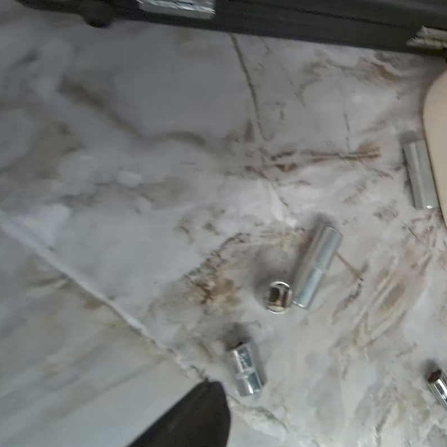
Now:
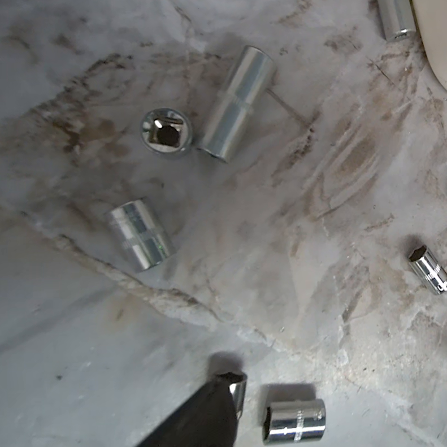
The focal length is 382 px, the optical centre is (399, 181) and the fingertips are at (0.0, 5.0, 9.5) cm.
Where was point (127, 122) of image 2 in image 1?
[242, 281]
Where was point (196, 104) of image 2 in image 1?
[286, 264]
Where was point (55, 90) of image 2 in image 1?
[200, 261]
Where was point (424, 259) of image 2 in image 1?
[440, 381]
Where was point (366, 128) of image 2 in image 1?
[399, 275]
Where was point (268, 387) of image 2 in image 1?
out of view
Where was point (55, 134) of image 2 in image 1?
[197, 291]
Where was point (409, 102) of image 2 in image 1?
[430, 253]
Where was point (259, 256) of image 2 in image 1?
[319, 380]
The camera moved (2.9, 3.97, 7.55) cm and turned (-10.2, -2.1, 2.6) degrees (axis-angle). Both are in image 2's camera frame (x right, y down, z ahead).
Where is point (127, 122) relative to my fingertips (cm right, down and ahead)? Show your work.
Same point in image 1: (242, 281)
Lens distortion: small
With the camera's turn undone = (242, 281) rotated by (10.2, 2.1, -2.6) degrees = (266, 216)
Shift in x = 266 − 127 = 139 px
Pixels from centre = 266 − 399 = -133 px
Depth = (focal length × move right − pixels from centre × move ahead) / shift = (382 × 2.9 − (-133) × 7.55) / 139 = (1107.8 − (-1004.15)) / 139 = 2111.95 / 139 = 15.2 cm
Right of the camera = (x − centre x) × depth / focal length = (127 − 399) × 15.2 / 382 = -10.8 cm
Down from the camera = (y − centre y) × depth / focal length = (122 − 181) × 15.2 / 382 = -2.3 cm
Offset = (right, down, depth) − fingertips = (-10.8, -2.3, 15.2) − (0.0, 5.0, 9.5) = (-10.8, -7.3, 5.7) cm
Between the fingers? no
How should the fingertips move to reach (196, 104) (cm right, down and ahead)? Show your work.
Same point in image 1: (286, 264)
Lens distortion: small
With the camera's turn undone = (286, 264) rotated by (10.2, 2.1, -2.6) degrees = (306, 199)
Shift in x = 306 − 196 = 110 px
Pixels from centre = 306 − 399 = -93 px
Depth = (focal length × move right − pixels from centre × move ahead) / shift = (382 × 2.9 − (-93) × 7.55) / 110 = (1107.8 − (-702.15)) / 110 = 1809.95 / 110 = 16.5 cm
Right of the camera = (x − centre x) × depth / focal length = (196 − 399) × 16.5 / 382 = -8.8 cm
Down from the camera = (y − centre y) × depth / focal length = (104 − 181) × 16.5 / 382 = -3.3 cm
Offset = (right, down, depth) − fingertips = (-8.8, -3.3, 16.5) − (0.0, 5.0, 9.5) = (-8.8, -8.3, 7.0) cm
Between the fingers? no
